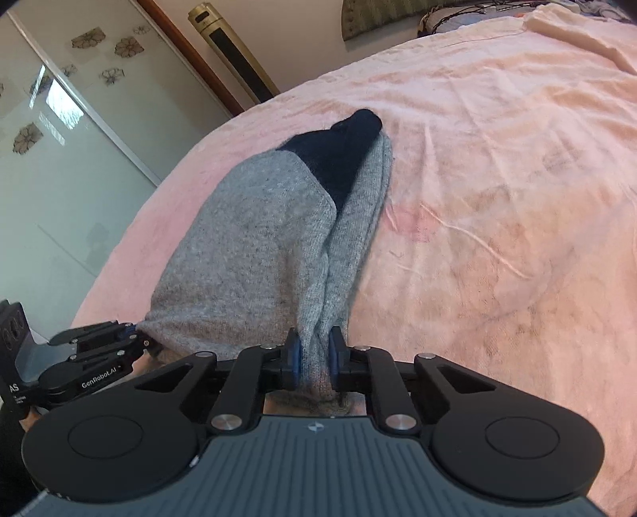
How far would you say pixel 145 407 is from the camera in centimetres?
5.5

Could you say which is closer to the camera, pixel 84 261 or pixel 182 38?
pixel 84 261

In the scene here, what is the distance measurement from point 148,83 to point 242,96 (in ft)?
1.85

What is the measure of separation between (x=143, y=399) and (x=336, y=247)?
124 mm

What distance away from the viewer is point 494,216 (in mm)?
143

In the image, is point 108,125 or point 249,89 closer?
point 108,125

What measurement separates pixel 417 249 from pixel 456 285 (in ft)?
0.12

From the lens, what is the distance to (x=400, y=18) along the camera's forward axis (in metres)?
0.93

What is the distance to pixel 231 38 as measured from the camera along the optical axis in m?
1.00

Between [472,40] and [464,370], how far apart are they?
53.5 cm

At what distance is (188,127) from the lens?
1246mm

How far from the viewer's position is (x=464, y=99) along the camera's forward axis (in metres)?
0.23

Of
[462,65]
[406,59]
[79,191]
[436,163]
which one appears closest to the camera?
[436,163]

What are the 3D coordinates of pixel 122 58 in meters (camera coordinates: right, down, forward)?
(-0.893, -0.962, 0.893)

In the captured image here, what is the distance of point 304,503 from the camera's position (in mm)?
37

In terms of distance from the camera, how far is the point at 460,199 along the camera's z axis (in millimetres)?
164

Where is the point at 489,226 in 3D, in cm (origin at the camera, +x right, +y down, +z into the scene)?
(9.6, -2.2, 14.2)

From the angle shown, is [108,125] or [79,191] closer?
[79,191]

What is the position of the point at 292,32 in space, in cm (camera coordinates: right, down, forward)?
(-10.5, -111.5, 108.6)

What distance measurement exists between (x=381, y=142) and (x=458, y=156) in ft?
0.20

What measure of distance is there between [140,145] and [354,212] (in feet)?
3.94

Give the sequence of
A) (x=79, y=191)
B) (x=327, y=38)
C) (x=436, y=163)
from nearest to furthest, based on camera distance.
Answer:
1. (x=436, y=163)
2. (x=79, y=191)
3. (x=327, y=38)

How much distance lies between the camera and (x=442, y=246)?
0.15 m
